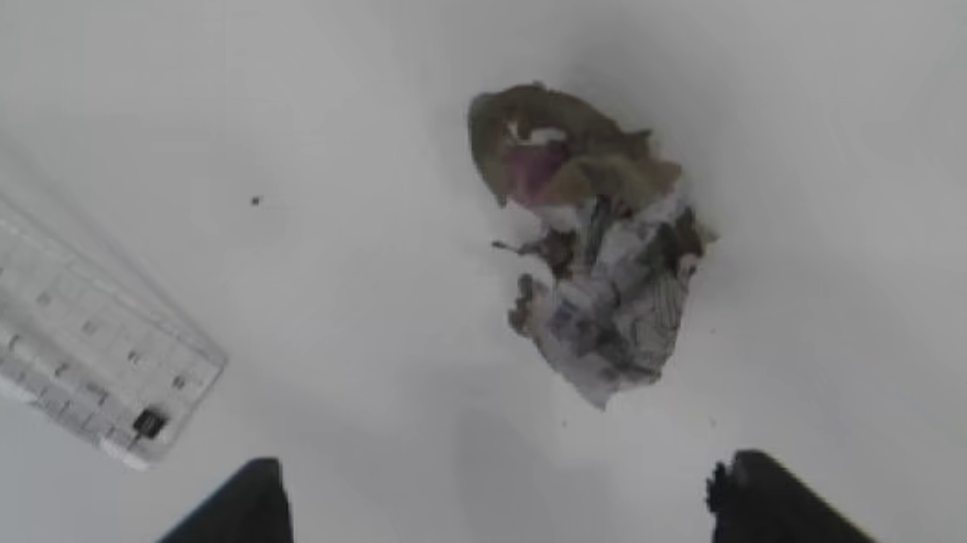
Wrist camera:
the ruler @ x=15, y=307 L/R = left
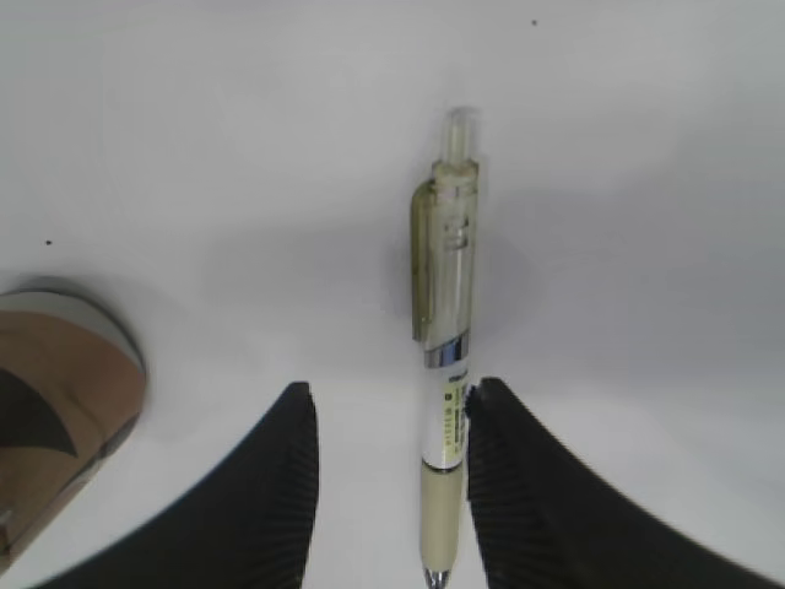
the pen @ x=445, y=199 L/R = right
